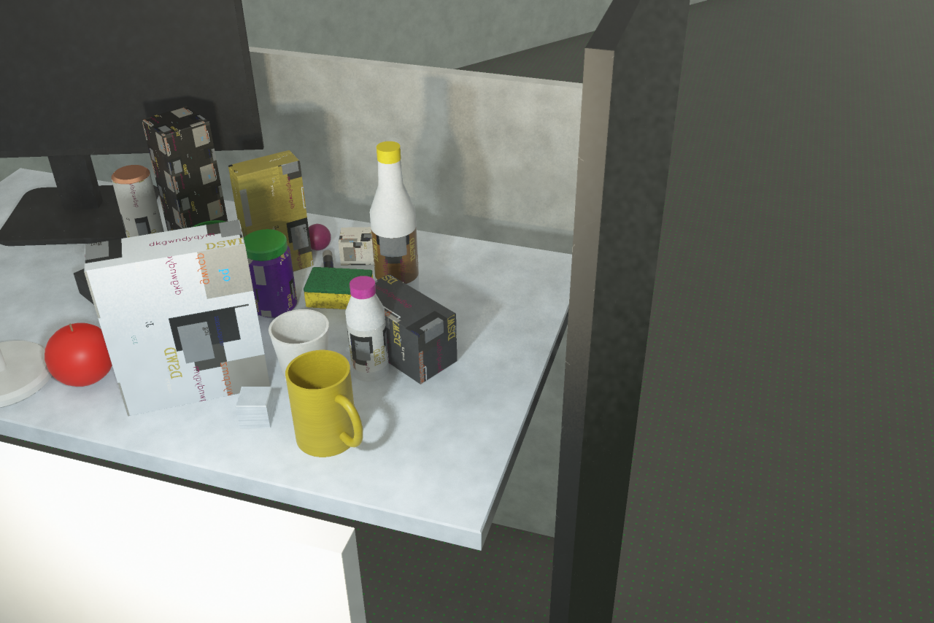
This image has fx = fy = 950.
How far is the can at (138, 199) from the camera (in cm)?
130.0
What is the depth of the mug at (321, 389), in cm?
107.5
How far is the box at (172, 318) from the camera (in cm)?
103.6
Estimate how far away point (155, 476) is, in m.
2.228
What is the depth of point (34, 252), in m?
1.435
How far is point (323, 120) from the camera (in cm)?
163.0
